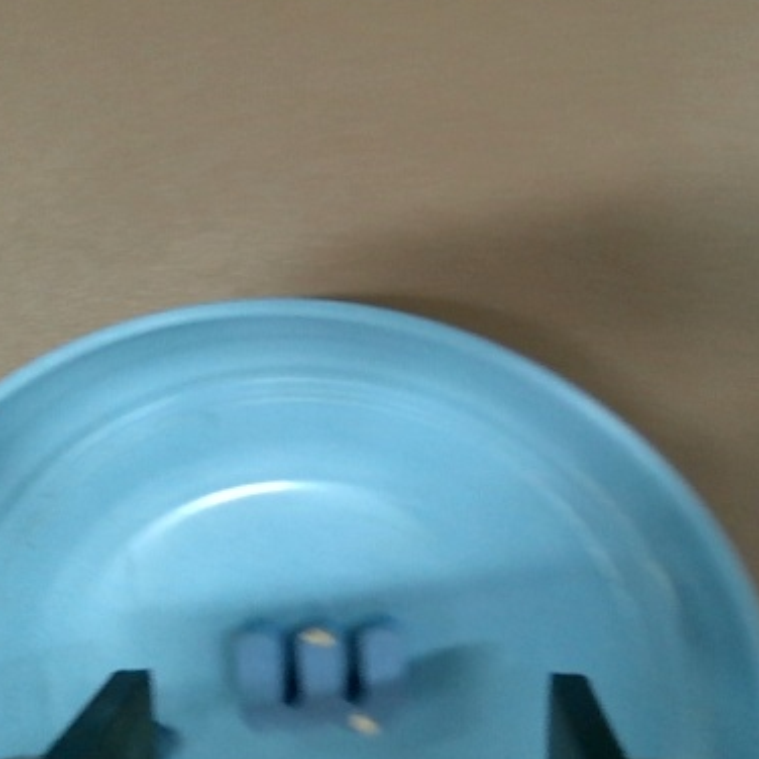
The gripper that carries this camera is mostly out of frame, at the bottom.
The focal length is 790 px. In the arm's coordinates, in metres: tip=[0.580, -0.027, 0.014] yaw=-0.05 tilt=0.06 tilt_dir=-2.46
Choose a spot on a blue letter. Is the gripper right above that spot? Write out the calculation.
Blue letter: pixel (317, 669)
Going straight down, the gripper lands at: (352, 711)
Error right in the image ~ -0.007 m
Error up in the image ~ 0.009 m
Image right, in the arm's axes = (cos(yaw), sin(yaw)) = (cos(-0.05), sin(-0.05)) = (0.999, -0.050)
Image up, in the arm's axes = (-sin(yaw), cos(yaw)) = (0.050, 0.999)
Move = error right * image right + error up * image up = -0.007 * (0.999, -0.050) + 0.009 * (0.050, 0.999) = (-0.007, 0.009) m
New position = tip + move = (0.580, -0.027) + (-0.007, 0.009) = (0.573, -0.018) m
Distance to move = sqrt((-0.007)**2 + 0.009**2) = 0.011 m
Lined up (within 0.02 m)? 0.011 < 0.02, so yes
